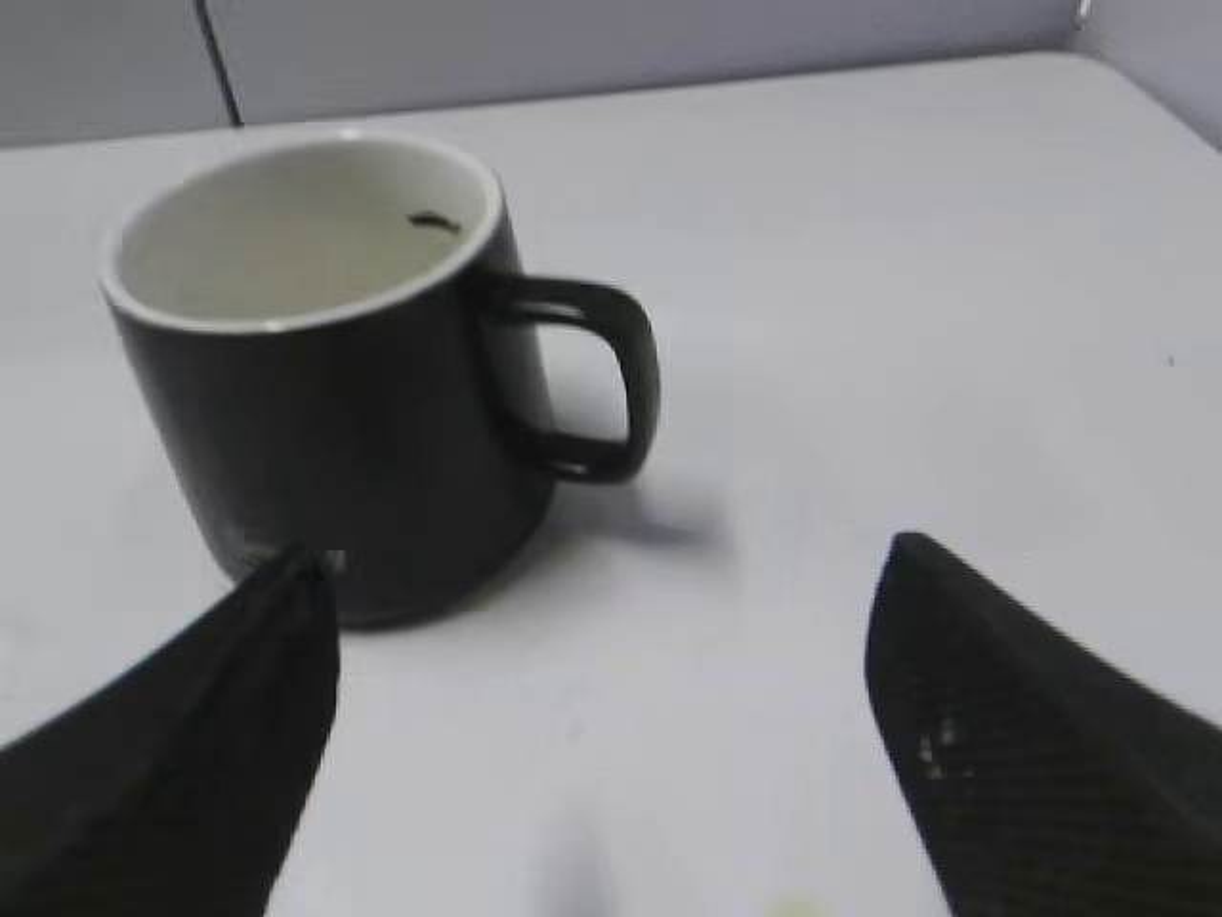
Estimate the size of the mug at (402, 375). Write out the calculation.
Actual size ≈ 10.9 cm
Endpoints: (306, 141), (486, 577)
Size in pixels = √((486 - 306)² + (577 - 141)²) = 472 px
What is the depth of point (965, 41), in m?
0.43
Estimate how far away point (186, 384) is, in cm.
17.3
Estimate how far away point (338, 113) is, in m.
0.42
